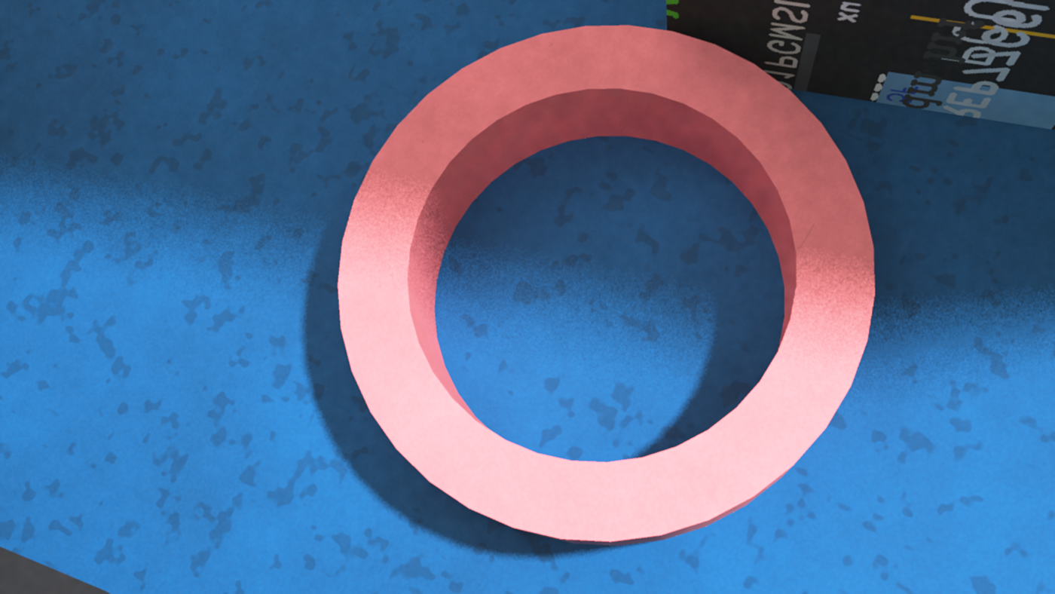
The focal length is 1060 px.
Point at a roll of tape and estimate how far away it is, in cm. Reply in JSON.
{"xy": [552, 111], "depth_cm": 22.3}
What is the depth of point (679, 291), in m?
0.227
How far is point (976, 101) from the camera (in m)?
0.220
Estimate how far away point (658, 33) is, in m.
0.217
